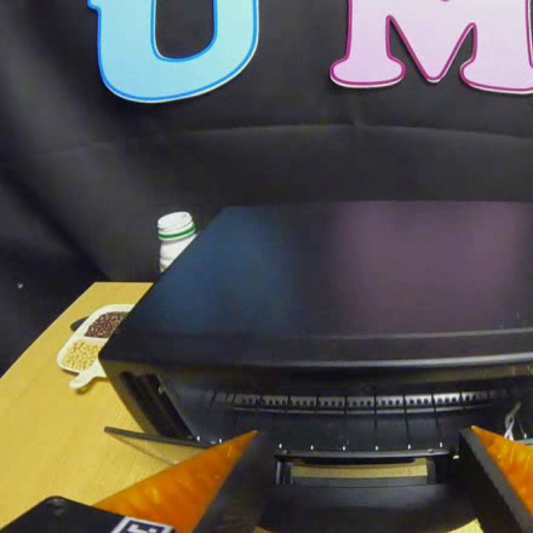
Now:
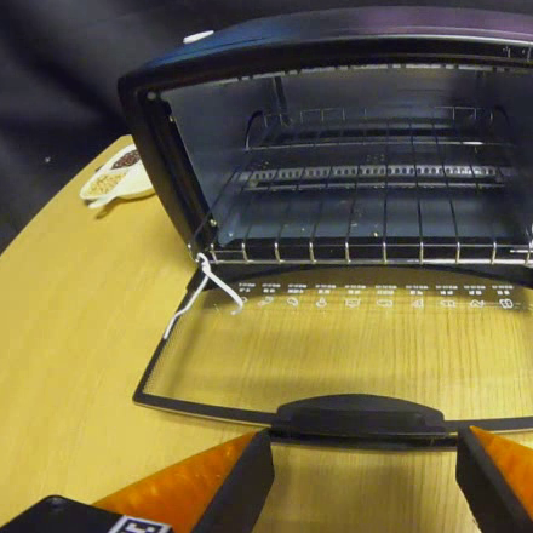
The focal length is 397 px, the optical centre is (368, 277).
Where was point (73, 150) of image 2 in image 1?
[48, 280]
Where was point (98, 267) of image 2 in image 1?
[89, 459]
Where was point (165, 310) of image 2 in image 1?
hidden
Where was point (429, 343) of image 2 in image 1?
out of view
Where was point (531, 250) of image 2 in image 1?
hidden
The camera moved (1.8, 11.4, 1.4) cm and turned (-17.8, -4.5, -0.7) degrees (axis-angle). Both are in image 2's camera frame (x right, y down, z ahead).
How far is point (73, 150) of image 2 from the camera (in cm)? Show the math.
In image 1: (48, 280)
Lens distortion: too large to triangulate
Estimated depth: about 61.3 cm
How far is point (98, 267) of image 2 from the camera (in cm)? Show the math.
In image 1: (89, 459)
Lens distortion: too large to triangulate
Estimated depth: about 32.4 cm
